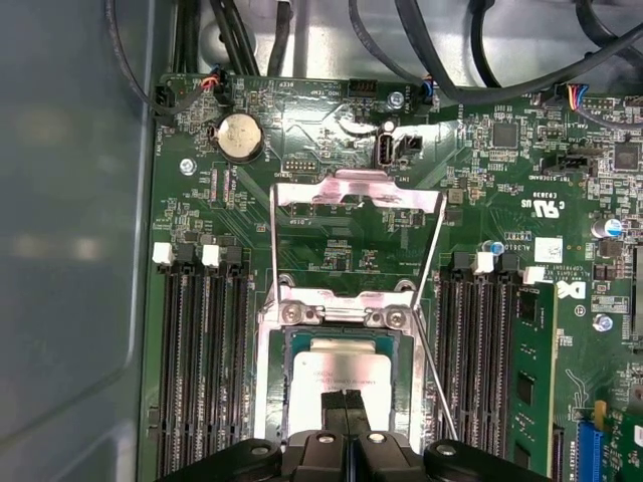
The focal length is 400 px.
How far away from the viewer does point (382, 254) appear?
0.183 m

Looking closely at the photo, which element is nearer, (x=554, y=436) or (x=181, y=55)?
(x=554, y=436)

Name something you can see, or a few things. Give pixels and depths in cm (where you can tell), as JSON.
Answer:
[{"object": "cpu", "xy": [337, 367], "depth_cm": 17.3}, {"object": "round coin battery", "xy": [239, 136], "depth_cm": 17.8}, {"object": "shiny load plate", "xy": [358, 187]}]

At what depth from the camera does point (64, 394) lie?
0.426ft

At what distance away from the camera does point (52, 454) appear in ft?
0.412

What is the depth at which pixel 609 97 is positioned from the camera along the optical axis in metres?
0.186

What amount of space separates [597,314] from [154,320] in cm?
20.4

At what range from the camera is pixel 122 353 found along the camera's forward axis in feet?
0.548

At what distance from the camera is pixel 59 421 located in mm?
128

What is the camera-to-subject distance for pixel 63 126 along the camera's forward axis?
0.124 m

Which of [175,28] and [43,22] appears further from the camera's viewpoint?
[175,28]

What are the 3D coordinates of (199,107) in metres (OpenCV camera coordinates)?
(-0.056, -0.064, 0.184)

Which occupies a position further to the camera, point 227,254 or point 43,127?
point 227,254

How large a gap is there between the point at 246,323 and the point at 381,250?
7.0 centimetres

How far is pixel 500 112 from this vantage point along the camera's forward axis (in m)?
0.185

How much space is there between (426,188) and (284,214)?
0.217 feet

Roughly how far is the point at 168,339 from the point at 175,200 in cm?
6.3

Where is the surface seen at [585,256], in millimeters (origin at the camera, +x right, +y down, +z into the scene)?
(124, 5, 184)
